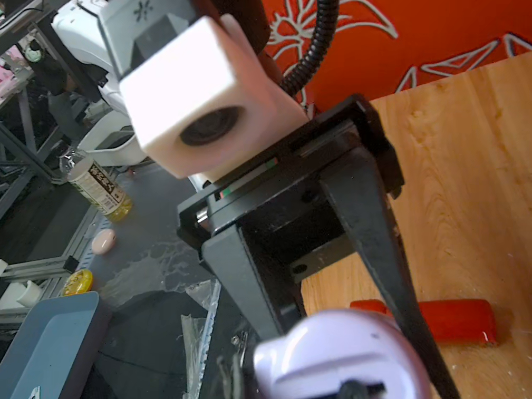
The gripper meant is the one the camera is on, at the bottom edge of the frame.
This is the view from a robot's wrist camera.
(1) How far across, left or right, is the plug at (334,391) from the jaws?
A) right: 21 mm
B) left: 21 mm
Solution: A
